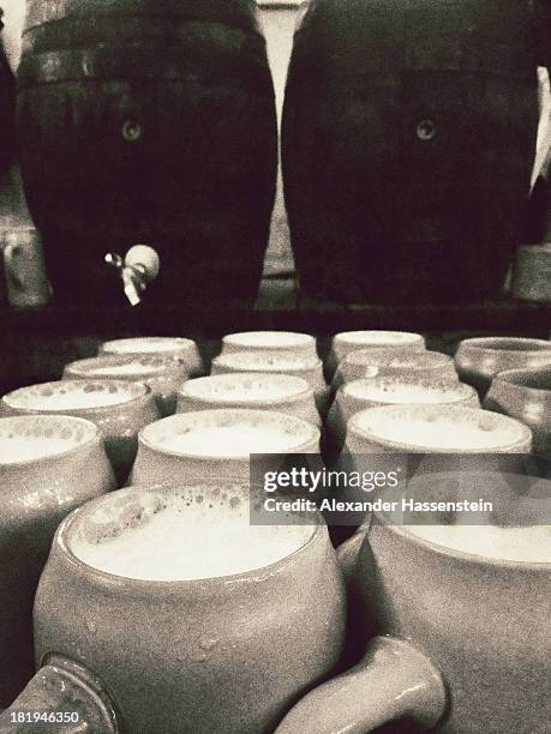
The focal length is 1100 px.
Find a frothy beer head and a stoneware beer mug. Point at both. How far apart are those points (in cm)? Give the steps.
Frothy beer head: pixel (180, 535), depth ≈ 41.5 cm
Stoneware beer mug: pixel (217, 443), depth ≈ 50.6 cm
Offset across the image ≈ 3.0 cm
Depth offset = 50.6 - 41.5 = 9.1 cm
Distance = sqrt(offset across the image^2 + depth offset^2) = sqrt(3.0^2 + 9.1^2) = 9.6 cm
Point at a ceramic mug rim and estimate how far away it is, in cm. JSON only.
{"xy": [183, 583], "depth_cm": 35.4}
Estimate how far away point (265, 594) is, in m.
0.36
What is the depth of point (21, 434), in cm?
50.9
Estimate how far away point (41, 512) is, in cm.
42.8
